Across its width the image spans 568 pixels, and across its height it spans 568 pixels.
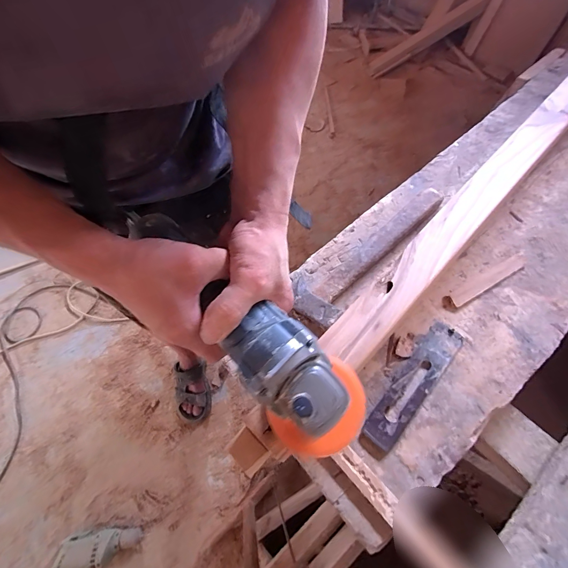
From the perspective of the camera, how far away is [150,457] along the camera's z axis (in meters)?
1.004

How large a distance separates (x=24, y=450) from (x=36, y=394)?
174 mm

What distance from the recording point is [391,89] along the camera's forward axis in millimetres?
1813

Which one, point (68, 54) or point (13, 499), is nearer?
point (68, 54)

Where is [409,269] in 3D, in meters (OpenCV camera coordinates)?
(0.152, -0.017, 0.395)

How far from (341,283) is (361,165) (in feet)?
4.165

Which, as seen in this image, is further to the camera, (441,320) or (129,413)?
(129,413)

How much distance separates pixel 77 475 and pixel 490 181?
1295 mm

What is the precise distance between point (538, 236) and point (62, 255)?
23.26 inches

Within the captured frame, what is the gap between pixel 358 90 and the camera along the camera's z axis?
6.224ft

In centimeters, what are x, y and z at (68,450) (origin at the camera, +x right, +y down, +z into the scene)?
(-68.7, 53.1, 104.2)

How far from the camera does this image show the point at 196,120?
0.401 metres

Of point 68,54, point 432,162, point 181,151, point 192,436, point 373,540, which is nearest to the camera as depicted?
point 68,54

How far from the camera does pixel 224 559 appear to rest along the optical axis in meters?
0.859

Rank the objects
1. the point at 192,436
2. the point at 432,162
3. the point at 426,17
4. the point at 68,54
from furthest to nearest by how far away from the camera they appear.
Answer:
the point at 426,17, the point at 192,436, the point at 432,162, the point at 68,54

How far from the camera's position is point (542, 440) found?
0.393m

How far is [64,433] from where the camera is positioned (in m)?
1.064

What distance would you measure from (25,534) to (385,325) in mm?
1214

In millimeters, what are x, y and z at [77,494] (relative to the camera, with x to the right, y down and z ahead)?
(-614, 626, 972)

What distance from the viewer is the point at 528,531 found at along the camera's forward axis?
0.323 meters

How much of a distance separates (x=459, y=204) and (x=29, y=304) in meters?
1.512

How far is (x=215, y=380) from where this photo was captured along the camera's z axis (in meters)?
1.087
